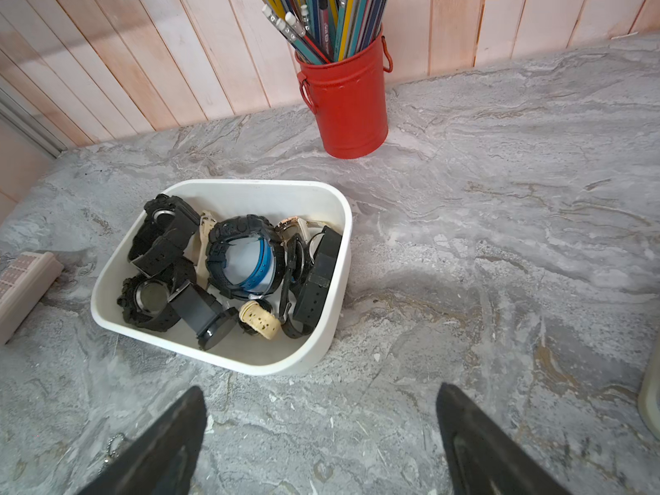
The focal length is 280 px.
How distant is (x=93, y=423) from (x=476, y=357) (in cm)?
36.5

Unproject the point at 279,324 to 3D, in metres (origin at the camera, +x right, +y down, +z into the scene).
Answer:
(-0.045, 0.063, 0.245)

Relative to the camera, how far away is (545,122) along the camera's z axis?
32.1 cm

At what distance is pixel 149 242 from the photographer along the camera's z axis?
29.5cm

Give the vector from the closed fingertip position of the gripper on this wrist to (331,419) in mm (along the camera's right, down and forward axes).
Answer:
(2, 79, 128)

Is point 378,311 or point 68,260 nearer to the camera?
point 378,311

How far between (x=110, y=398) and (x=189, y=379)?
9.1 cm

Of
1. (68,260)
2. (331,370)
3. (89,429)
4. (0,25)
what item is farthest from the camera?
(0,25)

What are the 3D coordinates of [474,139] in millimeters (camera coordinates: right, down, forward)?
(174, -122, 335)

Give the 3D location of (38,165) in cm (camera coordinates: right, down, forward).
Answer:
(-65.8, -17.3, 60.7)

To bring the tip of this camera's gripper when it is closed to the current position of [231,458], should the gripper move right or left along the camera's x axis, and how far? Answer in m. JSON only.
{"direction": "left", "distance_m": 0.079}

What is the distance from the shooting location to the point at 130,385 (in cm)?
28.4

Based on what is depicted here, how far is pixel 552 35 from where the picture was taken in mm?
382

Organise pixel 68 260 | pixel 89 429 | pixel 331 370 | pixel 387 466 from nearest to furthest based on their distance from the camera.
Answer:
pixel 387 466, pixel 331 370, pixel 89 429, pixel 68 260

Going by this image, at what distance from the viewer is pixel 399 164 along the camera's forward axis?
1.129 feet

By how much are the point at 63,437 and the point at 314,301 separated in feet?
0.956

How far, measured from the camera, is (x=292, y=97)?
50.8cm

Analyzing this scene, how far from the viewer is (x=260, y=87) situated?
1.652ft

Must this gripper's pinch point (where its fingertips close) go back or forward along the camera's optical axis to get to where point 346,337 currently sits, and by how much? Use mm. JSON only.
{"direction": "forward", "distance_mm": 157}

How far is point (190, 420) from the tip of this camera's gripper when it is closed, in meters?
0.043

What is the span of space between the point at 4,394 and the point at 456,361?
500mm

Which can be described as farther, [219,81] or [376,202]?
[219,81]

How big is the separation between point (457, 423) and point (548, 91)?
0.416 m

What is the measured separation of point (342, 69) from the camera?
27.8 centimetres

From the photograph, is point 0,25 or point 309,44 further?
point 0,25

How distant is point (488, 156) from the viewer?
317 millimetres

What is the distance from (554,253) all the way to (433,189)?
0.405 feet
